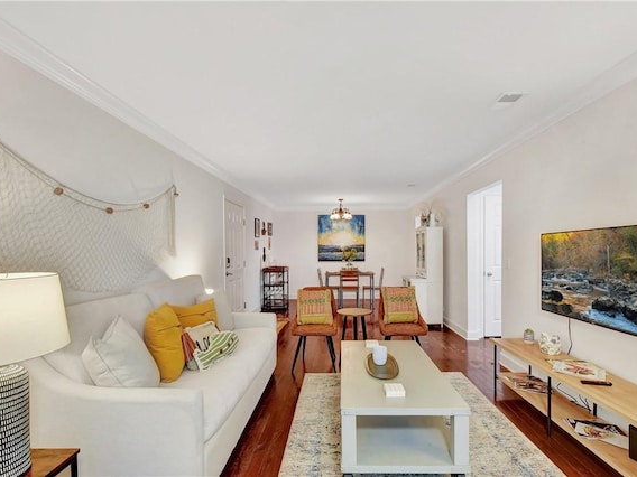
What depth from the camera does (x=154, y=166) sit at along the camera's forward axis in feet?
10.4

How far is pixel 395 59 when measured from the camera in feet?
6.41

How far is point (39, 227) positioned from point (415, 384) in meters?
2.36

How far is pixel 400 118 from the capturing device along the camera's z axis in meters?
2.83

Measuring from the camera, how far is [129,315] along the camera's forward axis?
2.34 metres

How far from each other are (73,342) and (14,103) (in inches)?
49.2

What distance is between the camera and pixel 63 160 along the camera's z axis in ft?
7.05

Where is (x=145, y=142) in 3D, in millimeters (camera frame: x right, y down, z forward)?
(-1455, -807, 3021)

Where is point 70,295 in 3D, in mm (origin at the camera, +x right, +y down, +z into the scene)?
(-1497, 341, 2177)

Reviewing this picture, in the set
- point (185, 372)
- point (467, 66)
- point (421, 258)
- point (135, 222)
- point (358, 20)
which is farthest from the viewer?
point (421, 258)

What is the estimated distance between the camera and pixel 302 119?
286 cm

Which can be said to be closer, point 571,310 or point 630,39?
point 630,39

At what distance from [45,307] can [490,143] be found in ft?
12.3

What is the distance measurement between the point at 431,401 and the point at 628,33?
7.02ft

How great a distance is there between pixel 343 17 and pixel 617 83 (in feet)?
5.97

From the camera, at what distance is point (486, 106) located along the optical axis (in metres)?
2.62

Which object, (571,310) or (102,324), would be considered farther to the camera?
(571,310)

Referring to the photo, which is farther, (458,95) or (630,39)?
(458,95)

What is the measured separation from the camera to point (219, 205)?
15.9 ft

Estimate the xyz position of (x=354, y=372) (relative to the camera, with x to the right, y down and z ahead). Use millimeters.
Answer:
(257, 936, 2482)

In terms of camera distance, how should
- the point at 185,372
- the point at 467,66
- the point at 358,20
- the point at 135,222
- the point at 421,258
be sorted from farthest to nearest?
the point at 421,258 → the point at 135,222 → the point at 185,372 → the point at 467,66 → the point at 358,20

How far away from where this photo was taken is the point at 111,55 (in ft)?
6.27

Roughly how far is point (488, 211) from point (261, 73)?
3894mm
